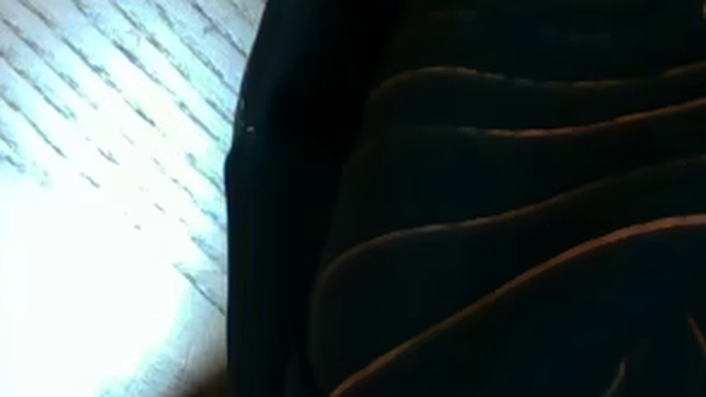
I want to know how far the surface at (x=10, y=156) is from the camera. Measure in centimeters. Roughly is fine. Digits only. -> 17
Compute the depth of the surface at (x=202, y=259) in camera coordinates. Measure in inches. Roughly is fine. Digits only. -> 7
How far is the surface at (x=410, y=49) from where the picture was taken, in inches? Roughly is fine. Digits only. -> 6
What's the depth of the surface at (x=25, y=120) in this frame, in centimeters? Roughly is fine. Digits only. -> 17
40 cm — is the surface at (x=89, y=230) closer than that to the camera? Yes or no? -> yes
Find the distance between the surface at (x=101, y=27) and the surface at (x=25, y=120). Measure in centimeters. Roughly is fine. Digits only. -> 3
